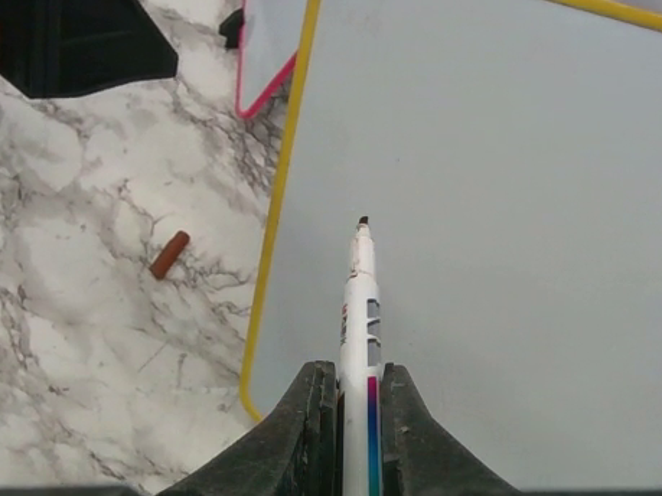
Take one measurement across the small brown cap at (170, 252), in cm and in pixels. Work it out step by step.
Real span ≈ 4.1 cm
Endpoints: (154, 275), (185, 232)
Apparent span = √((185 − 154)² + (275 − 232)²) = 53 px
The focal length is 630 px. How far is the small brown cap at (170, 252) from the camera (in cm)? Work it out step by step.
Depth = focal length × real span ÷ apparent span = 630 × 4.1 ÷ 53 = 48.7 cm
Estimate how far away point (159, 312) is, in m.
0.461
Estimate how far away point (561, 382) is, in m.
0.326
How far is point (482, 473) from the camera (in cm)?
8.5
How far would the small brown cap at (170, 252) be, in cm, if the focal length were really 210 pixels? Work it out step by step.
Depth = focal length × real span ÷ apparent span = 210 × 4.1 ÷ 53 = 16.2 cm
